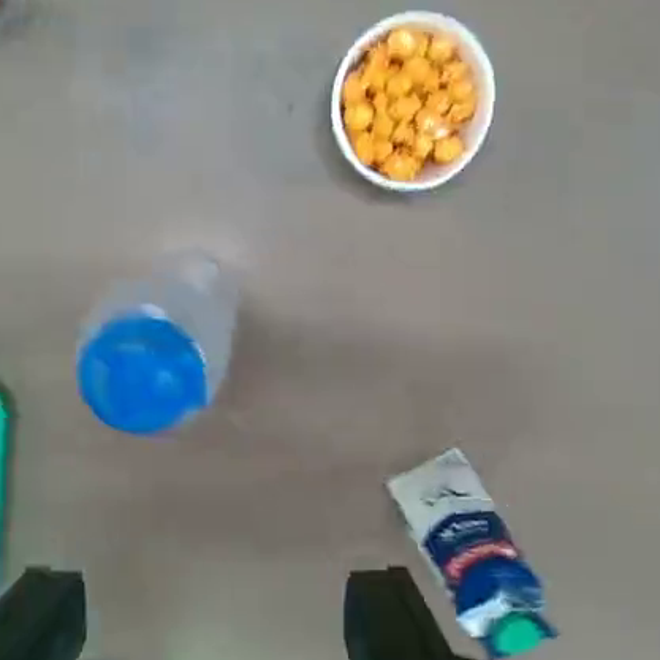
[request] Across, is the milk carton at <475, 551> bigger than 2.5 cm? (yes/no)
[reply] yes
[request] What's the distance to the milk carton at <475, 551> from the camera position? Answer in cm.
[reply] 43.2 cm
